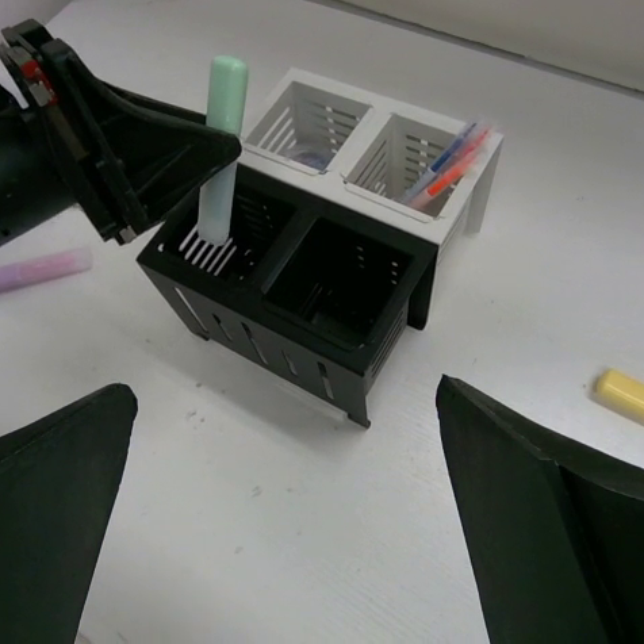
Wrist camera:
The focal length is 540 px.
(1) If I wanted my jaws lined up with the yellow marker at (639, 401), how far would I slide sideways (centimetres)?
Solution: 26.1 centimeters to the right
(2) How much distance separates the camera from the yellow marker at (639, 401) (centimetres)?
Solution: 40.2 centimeters
